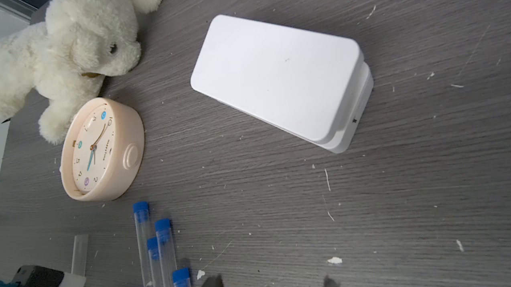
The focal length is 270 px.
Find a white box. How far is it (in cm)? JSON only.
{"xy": [290, 75], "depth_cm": 18.9}
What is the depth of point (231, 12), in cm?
31.3
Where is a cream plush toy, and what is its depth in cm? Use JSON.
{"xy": [60, 57], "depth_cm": 30.1}
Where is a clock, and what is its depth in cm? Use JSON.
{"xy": [103, 145], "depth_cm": 33.3}
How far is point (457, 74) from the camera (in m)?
0.186
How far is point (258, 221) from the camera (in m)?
0.244
